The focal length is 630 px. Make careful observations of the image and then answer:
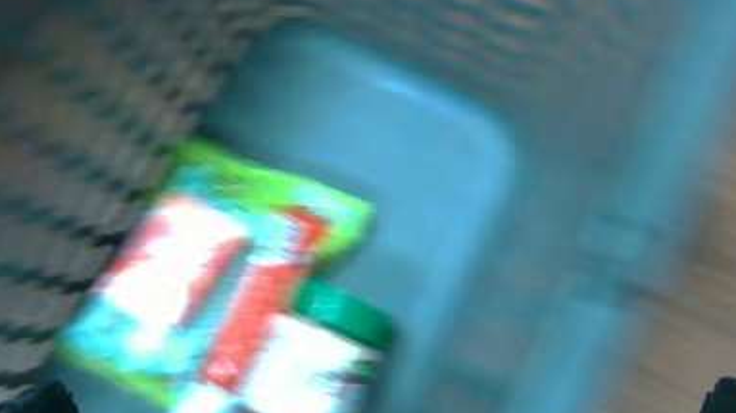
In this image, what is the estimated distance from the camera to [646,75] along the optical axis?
0.23m

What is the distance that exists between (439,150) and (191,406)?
0.24 m

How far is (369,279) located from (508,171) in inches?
4.87

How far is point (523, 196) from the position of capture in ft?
1.36

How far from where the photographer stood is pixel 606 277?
18.8 centimetres

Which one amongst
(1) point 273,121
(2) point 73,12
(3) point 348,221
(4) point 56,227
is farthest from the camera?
(1) point 273,121

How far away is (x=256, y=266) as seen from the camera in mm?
414

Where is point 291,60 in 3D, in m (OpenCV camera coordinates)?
(-0.058, -0.111, 0.476)

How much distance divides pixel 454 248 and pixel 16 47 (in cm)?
28.4

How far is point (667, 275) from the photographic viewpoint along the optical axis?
453mm

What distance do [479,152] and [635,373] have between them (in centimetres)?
19.4

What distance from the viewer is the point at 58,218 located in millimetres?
379

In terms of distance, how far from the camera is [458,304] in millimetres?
421

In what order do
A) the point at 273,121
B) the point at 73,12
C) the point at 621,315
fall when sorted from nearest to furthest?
the point at 621,315 → the point at 73,12 → the point at 273,121

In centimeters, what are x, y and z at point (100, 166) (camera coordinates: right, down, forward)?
(-16.5, -2.5, 39.2)

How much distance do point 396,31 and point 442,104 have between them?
0.218 ft

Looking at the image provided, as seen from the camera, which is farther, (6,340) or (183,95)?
(183,95)

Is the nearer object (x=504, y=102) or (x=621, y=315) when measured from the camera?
(x=621, y=315)

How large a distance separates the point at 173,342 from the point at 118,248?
0.09 meters

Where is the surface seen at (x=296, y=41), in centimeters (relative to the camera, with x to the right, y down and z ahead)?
(-5.4, -12.7, 47.9)

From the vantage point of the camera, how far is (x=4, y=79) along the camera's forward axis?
0.973 ft

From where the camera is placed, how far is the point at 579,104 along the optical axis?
334 millimetres

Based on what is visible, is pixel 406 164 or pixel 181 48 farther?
pixel 406 164
